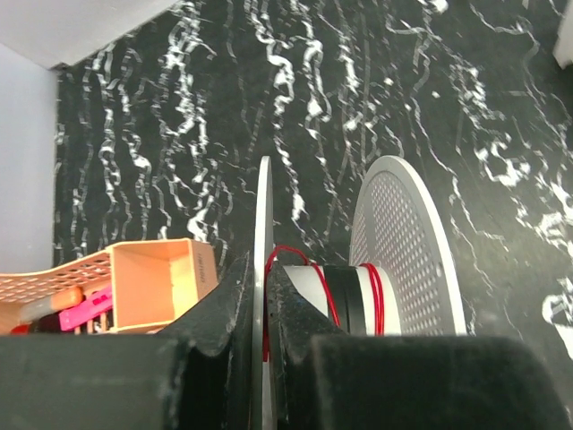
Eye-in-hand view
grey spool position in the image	(406, 251)
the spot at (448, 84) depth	371 millimeters.
